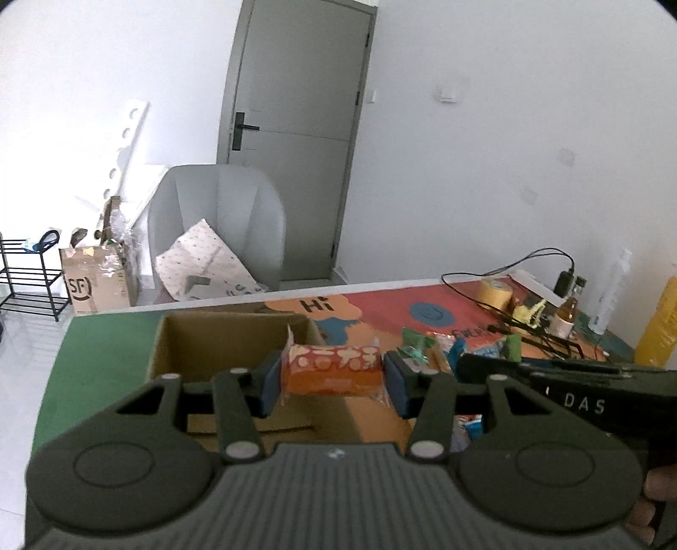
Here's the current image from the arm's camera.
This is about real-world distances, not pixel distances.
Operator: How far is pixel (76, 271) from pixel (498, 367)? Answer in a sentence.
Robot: The distance is about 1.86 m.
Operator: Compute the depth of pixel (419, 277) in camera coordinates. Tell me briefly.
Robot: Close to 1.50 m.
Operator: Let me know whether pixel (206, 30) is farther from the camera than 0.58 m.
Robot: yes
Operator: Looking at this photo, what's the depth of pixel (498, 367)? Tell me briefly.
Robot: 0.16 m, roughly.
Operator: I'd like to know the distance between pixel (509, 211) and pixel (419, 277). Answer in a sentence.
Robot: They're about 0.59 m apart.
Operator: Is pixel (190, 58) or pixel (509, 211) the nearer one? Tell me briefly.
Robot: Pixel (509, 211), it seems.
